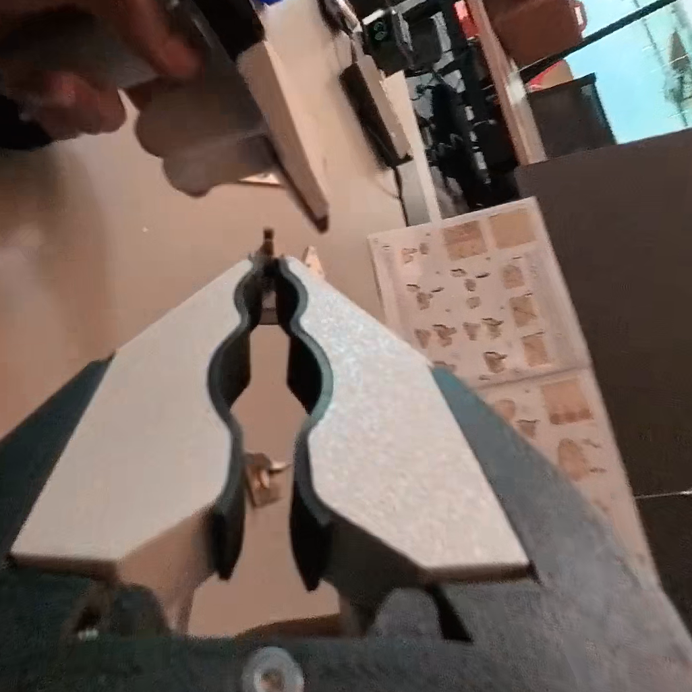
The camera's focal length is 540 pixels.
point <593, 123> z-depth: 256 cm
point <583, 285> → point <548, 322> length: 6 cm
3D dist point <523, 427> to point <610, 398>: 8 cm
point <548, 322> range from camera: 54 cm
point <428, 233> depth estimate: 58 cm
